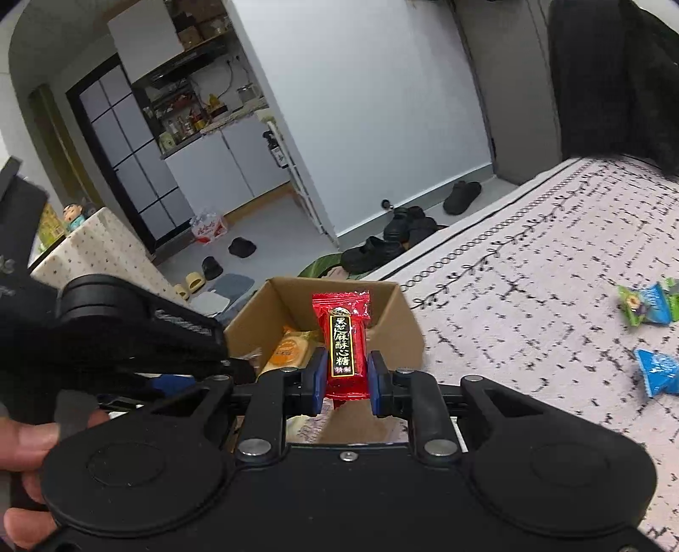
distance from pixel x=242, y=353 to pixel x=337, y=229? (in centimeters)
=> 111.1 cm
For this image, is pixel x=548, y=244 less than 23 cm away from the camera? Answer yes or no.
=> no
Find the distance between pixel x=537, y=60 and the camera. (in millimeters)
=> 812 mm
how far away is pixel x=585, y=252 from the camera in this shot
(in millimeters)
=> 289 mm
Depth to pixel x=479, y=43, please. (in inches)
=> 39.9 in
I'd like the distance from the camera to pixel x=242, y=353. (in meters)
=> 0.290 m
